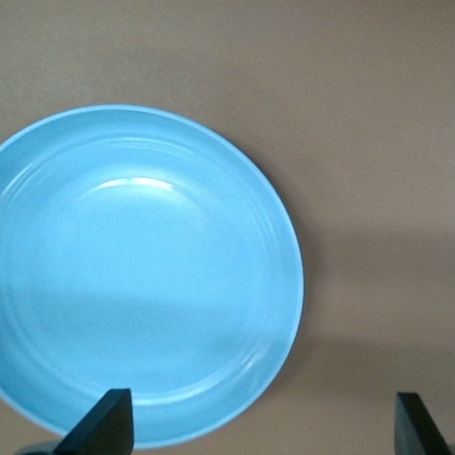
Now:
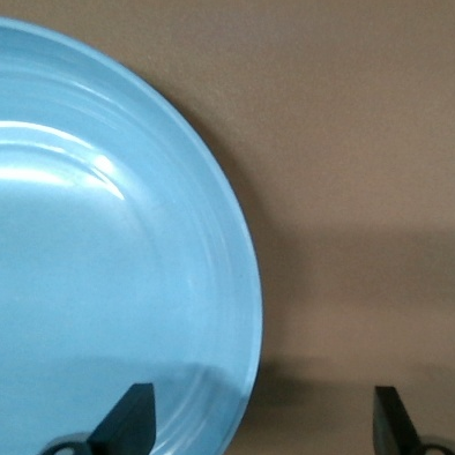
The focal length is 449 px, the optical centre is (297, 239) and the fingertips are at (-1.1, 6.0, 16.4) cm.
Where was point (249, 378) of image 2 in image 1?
[292, 333]
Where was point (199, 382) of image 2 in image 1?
[256, 334]
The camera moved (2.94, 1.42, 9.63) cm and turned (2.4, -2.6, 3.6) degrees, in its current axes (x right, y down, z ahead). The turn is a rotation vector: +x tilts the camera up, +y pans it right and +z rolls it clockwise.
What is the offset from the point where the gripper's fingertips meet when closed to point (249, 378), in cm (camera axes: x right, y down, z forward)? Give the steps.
In image 1: (292, 333)
Lens distortion: small
With the camera's turn undone = (292, 333) rotated by (-2.4, 2.6, -3.6) degrees = (319, 352)
Disparity in x = 319 − 249 = 70 px
Pixels from centre = 319 − 297 = 22 px
Depth = (focal length × move right − pixels from centre × move ahead) / disparity = (449 × 2.94 − 22 × 9.63) / 70 = (1320.06 − 211.86) / 70 = 1108.2 / 70 = 15.8 cm
Right of the camera = (x − centre x) × depth / focal length = (249 − 297) × 15.8 / 449 = -1.7 cm
Down from the camera = (y − centre y) × depth / focal length = (378 − 239) × 15.8 / 449 = 4.9 cm
From the fingertips = (right, down, depth) − fingertips = (-1.7, 4.9, 15.8) − (-1.1, 6.0, 16.4) = (-0.6, -1.1, -0.6) cm
Is that point where the fingertips would close? maybe
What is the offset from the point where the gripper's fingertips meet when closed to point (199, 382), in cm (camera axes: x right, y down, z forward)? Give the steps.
In image 1: (256, 334)
Lens distortion: small
With the camera's turn undone = (256, 334) rotated by (-2.4, 2.6, -3.6) degrees = (283, 355)
Disparity in x = 283 − 199 = 84 px
Pixels from centre = 283 − 297 = -14 px
Depth = (focal length × move right − pixels from centre × move ahead) / disparity = (449 × 2.94 − (-14) × 9.63) / 84 = (1320.06 − (-134.82)) / 84 = 1454.88 / 84 = 17.3 cm
Right of the camera = (x − centre x) × depth / focal length = (199 − 297) × 17.3 / 449 = -3.8 cm
Down from the camera = (y − centre y) × depth / focal length = (382 − 239) × 17.3 / 449 = 5.5 cm
From the fingertips = (right, down, depth) − fingertips = (-3.8, 5.5, 17.3) − (-1.1, 6.0, 16.4) = (-2.7, -0.5, 0.9) cm
Is that point where the fingertips would close? maybe
